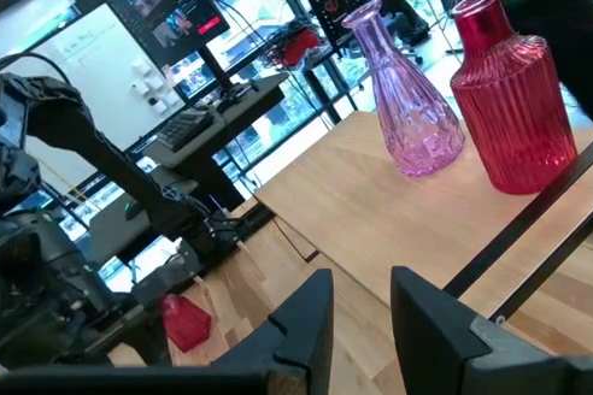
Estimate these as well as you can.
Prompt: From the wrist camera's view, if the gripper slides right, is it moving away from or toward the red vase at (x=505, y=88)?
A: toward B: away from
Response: A

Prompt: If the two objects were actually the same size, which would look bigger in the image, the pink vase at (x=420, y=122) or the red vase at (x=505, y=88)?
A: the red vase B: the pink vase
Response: A

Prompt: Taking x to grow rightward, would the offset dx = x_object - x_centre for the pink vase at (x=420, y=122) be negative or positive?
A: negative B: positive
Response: B

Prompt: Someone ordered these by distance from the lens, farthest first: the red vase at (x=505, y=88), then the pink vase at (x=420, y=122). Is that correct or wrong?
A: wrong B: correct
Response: A

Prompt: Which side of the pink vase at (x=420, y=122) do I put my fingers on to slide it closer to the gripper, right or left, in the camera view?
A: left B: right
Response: B

